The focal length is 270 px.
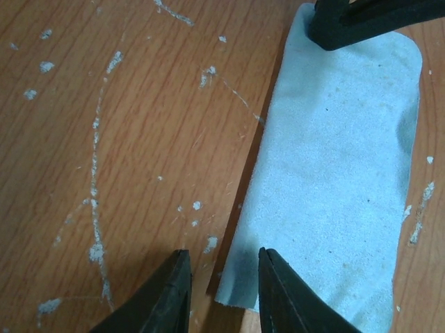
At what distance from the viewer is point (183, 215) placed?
4.00 inches

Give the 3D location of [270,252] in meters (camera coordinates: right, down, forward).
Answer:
(0.016, 0.027, 0.088)

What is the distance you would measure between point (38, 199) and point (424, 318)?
0.159 meters

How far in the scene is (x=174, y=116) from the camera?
10.8 cm

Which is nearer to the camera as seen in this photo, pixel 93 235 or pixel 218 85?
pixel 93 235

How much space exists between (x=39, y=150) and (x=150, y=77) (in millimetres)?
49

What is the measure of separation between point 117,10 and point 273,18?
0.070 meters

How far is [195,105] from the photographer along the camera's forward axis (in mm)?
111

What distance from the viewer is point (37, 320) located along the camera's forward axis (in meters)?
0.086

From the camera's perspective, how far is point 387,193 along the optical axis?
0.121 metres

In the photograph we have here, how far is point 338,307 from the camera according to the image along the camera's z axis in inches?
4.12

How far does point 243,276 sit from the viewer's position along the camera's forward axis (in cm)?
10.0

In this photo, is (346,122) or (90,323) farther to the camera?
(346,122)

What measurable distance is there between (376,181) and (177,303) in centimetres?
9.8

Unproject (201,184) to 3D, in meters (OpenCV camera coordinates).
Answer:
(-0.007, 0.006, 0.105)

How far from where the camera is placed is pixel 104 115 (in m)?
0.103
